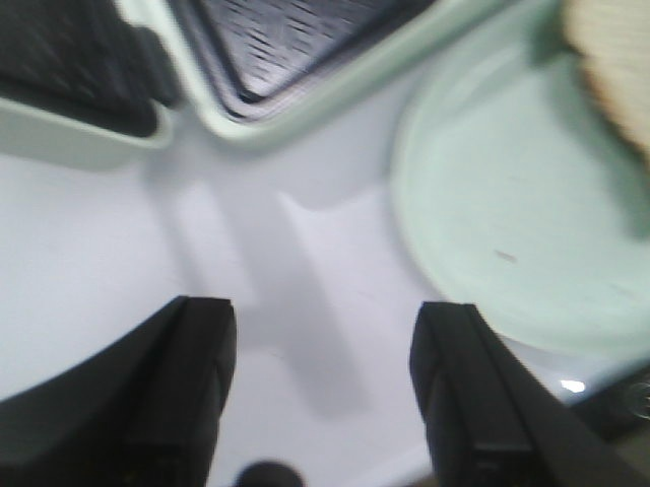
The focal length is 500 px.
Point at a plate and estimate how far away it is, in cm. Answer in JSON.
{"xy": [522, 197], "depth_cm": 26.2}
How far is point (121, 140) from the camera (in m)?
0.215
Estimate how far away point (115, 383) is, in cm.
7.7
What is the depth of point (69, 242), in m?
0.351
